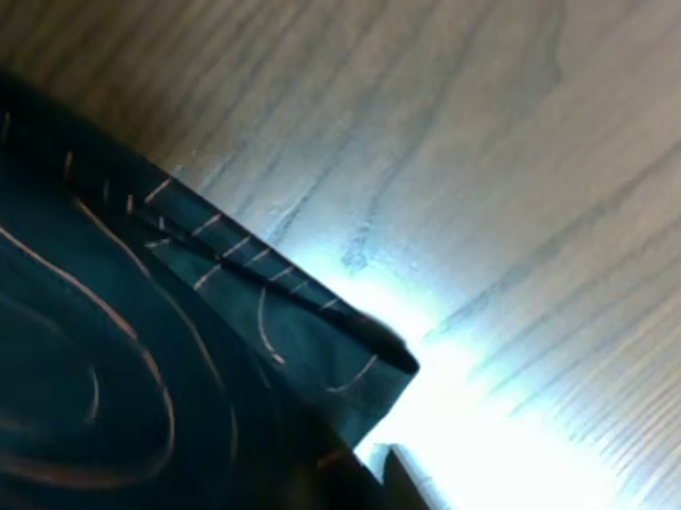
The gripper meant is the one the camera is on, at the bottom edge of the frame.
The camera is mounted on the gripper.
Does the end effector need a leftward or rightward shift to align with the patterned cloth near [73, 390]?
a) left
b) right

a

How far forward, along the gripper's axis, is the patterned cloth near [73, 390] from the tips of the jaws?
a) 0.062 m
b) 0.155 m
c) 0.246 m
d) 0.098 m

a

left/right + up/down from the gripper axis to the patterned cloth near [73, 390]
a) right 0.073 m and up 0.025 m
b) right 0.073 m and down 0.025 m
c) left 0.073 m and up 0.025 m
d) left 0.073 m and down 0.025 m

d

